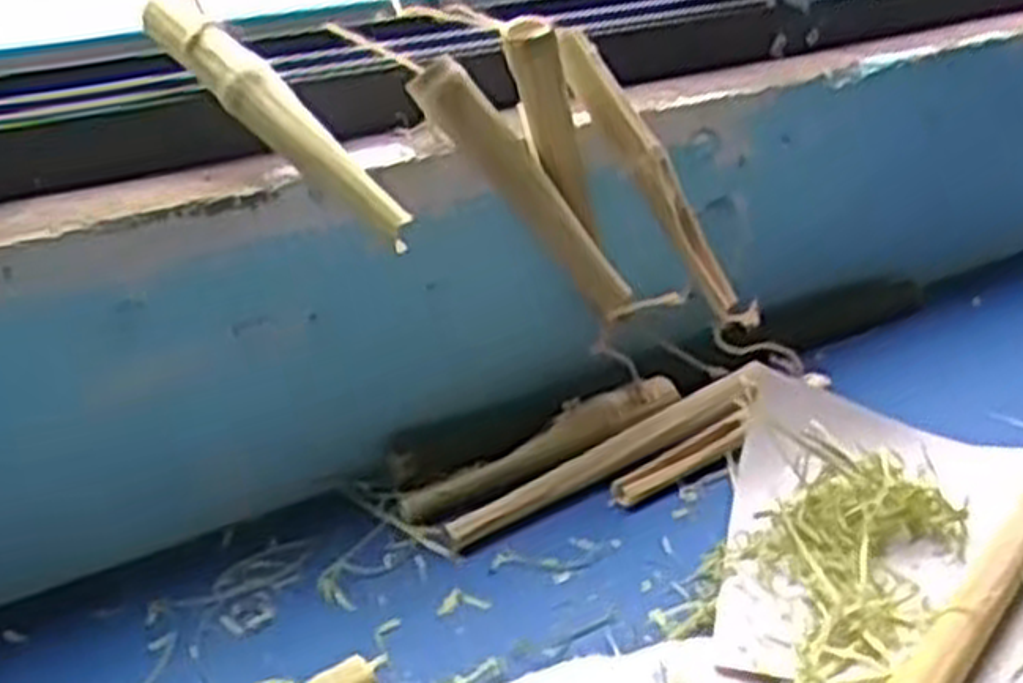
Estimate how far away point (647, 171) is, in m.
0.697
